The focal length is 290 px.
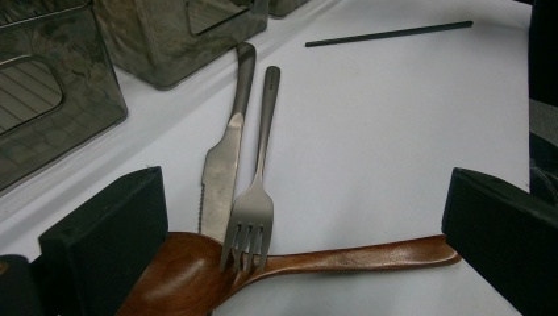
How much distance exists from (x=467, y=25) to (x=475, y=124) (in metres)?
0.206

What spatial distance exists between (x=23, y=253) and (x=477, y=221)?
0.607 ft

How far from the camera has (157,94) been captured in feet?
0.729

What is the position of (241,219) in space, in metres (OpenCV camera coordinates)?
(-0.020, 0.033, 0.155)

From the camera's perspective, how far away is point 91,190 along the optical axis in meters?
0.161

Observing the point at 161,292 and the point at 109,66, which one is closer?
the point at 161,292

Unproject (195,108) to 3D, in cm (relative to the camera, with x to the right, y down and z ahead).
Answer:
(-6.3, -3.7, 21.5)

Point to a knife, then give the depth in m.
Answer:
(224, 158), 0.184 m

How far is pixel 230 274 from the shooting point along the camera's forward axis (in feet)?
0.430

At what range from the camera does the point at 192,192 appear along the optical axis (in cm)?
16.7

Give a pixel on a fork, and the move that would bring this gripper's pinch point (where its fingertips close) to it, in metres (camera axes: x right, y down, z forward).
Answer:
[253, 204], offset (-0.024, 0.019, 0.050)

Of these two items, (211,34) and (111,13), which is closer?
(111,13)

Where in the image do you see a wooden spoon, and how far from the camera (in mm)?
(277, 266), 136 mm

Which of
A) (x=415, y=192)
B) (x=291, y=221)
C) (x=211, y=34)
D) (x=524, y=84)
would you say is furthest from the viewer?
(x=524, y=84)

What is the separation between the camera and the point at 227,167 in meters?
0.180

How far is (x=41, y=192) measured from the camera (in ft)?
0.518

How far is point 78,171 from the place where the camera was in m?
0.169

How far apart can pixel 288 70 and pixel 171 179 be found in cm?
14.8

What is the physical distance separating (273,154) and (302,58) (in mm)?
128

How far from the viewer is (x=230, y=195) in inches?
6.57
